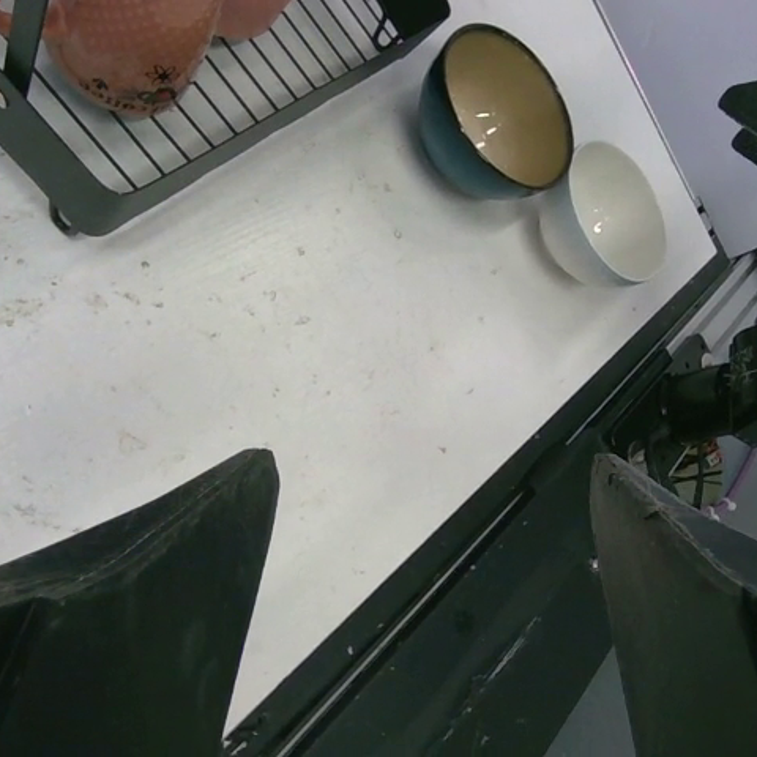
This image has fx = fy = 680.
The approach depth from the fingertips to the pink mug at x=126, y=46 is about 22.1 cm.
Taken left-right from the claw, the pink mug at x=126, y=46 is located 14.2 cm to the left.
